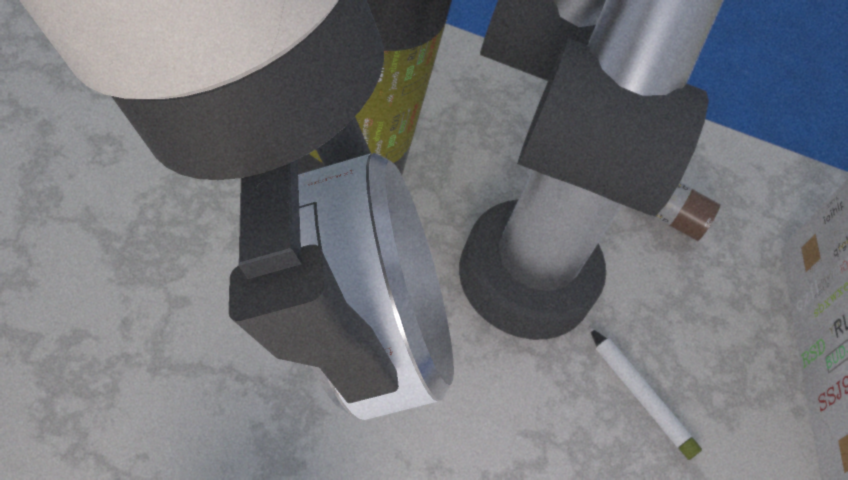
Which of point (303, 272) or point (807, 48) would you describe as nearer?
point (303, 272)

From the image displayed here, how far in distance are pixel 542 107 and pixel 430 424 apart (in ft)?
0.708

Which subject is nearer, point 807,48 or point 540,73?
point 540,73

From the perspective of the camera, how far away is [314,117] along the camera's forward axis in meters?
0.206

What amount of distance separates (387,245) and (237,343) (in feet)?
1.095

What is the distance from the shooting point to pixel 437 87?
2.394 feet

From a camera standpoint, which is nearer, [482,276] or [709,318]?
[482,276]

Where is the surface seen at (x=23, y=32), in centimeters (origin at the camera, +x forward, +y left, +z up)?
(67.7, 30.3, 15.7)

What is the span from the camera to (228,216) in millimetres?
622

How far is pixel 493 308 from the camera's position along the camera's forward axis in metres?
0.596

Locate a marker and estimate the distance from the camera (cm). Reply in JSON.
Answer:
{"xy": [646, 395], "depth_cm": 59.4}

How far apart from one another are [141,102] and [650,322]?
0.505 m

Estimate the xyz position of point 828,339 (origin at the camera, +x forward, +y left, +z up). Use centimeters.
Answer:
(61.7, -27.9, -6.9)

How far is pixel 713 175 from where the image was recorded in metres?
0.735

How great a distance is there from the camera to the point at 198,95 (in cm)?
19.3

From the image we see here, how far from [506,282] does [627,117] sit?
165mm

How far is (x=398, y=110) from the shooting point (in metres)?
0.572

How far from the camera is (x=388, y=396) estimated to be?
0.275m
